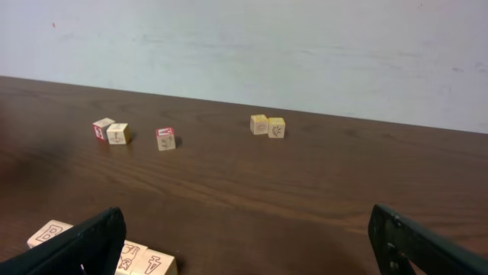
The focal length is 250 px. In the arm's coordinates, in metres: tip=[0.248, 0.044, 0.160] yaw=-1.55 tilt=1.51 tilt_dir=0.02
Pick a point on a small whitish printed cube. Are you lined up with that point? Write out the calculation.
Small whitish printed cube: pixel (156, 263)
Going straight down, the gripper lands: below the image
Offset right in the image ≈ -0.078 m
Offset up in the image ≈ 0.076 m
Image right, in the arm's axes = (cos(yaw), sin(yaw)) = (cos(-1.55), sin(-1.55)) = (0.021, -1.000)
Image up, in the arm's axes = (-sin(yaw), cos(yaw)) = (1.000, 0.021)
Move = offset right * image right + offset up * image up = -0.078 * (0.021, -1.000) + 0.076 * (1.000, 0.021) = (0.074, 0.080) m
New position = tip + move = (0.248, 0.044) + (0.074, 0.080) = (0.322, 0.124) m
Distance to move = sqrt(0.074^2 + 0.080^2) = 0.109 m
Lined up (within 0.02 m)? 0.109 >= 0.02, so no
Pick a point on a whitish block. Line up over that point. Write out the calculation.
Whitish block: pixel (119, 136)
Going straight down, the gripper lands: below the image
Offset right in the image ≈ -0.219 m
Offset up in the image ≈ 0.319 m
Image right, in the arm's axes = (cos(yaw), sin(yaw)) = (cos(-1.55), sin(-1.55)) = (0.021, -1.000)
Image up, in the arm's axes = (-sin(yaw), cos(yaw)) = (1.000, 0.021)
Move = offset right * image right + offset up * image up = -0.219 * (0.021, -1.000) + 0.319 * (1.000, 0.021) = (0.314, 0.226) m
New position = tip + move = (0.248, 0.044) + (0.314, 0.226) = (0.562, 0.270) m
Distance to move = sqrt(0.314^2 + 0.226^2) = 0.387 m
Lined up before the move (within 0.02 m)? 0.387 >= 0.02, so no
